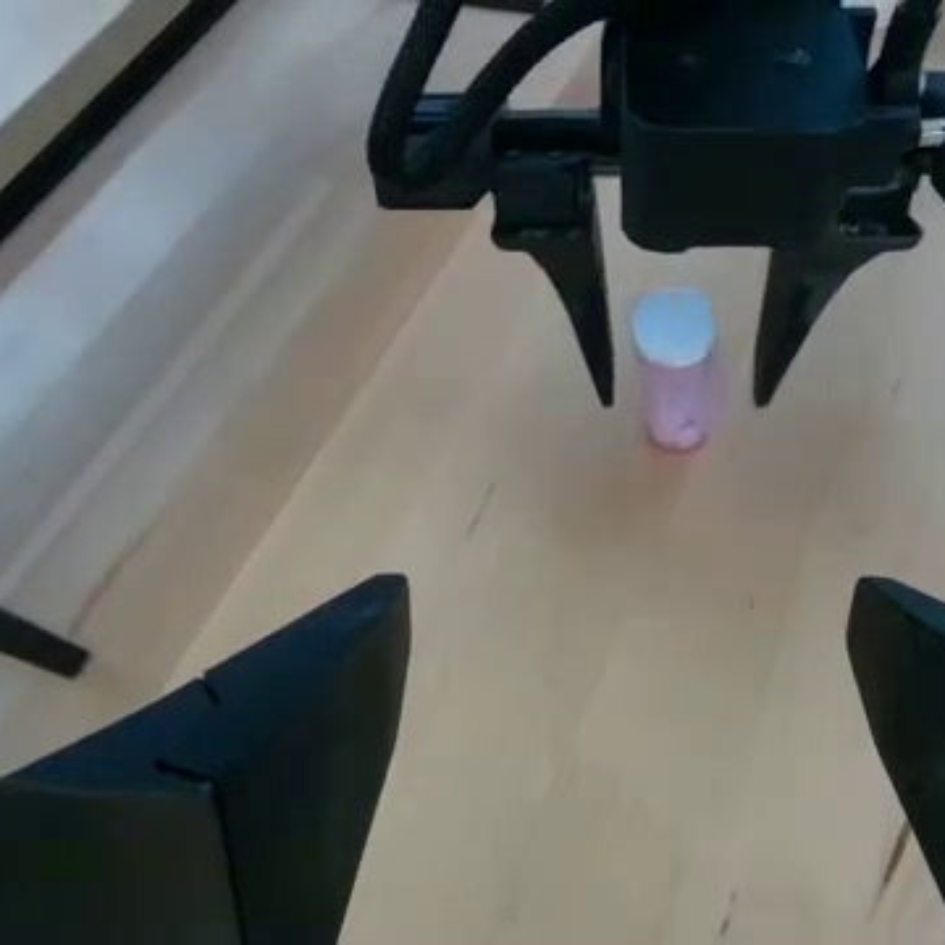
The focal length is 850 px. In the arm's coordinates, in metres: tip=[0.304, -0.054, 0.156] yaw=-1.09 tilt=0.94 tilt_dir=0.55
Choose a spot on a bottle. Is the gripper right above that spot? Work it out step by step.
Bottle: pixel (681, 416)
Where the gripper would land: (643, 862)
Error right in the image ≈ 0.022 m
Error up in the image ≈ 0.139 m
Image right, in the arm's axes = (cos(yaw), sin(yaw)) = (cos(-1.09), sin(-1.09)) = (0.462, -0.887)
Image up, in the arm's axes = (-sin(yaw), cos(yaw)) = (0.887, 0.462)
Move = error right · image right + error up · image up = 0.022 · (0.462, -0.887) + 0.139 · (0.887, 0.462) = (0.133, 0.045) m
Goal = tip + move = (0.304, -0.054) + (0.133, 0.045) = (0.437, -0.009) m
Distance to move = √(0.133² + 0.045²) = 0.140 m
Lined up (within 0.02 m)? 0.140 ≥ 0.02, so no
